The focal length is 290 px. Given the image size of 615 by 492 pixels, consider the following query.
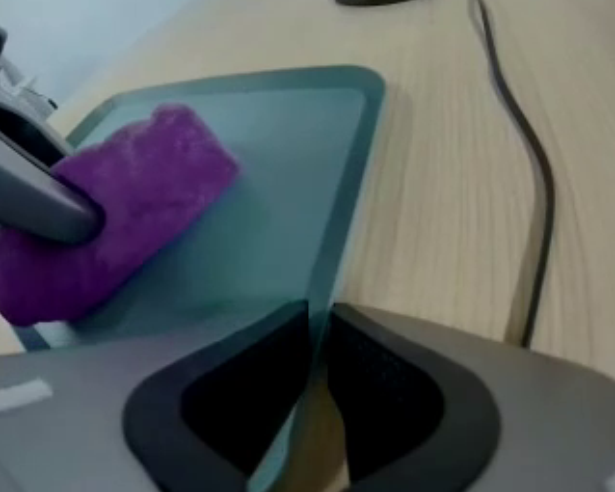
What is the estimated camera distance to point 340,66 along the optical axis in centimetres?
17.6

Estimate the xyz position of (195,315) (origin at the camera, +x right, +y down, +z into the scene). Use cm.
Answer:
(-5.5, 3.6, 14.5)

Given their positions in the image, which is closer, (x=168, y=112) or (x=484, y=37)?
(x=168, y=112)

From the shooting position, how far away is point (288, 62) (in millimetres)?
230

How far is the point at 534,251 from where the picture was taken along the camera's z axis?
0.104 metres

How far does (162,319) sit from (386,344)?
0.118 metres

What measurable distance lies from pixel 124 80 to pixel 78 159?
340mm

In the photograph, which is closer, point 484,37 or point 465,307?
point 465,307

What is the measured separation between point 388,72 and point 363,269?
0.153 metres

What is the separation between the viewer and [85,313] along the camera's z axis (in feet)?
0.507

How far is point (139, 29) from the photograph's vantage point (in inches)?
32.18

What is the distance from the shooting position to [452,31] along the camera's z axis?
186mm

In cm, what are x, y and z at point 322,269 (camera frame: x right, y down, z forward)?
(0.7, 1.0, 12.9)

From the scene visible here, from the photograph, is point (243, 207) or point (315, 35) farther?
point (315, 35)

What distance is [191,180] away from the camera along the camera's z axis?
147 millimetres

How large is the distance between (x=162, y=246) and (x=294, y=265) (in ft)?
0.265

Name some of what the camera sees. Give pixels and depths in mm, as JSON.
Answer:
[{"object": "cloth", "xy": [126, 190], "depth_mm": 133}]

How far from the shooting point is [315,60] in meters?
0.218
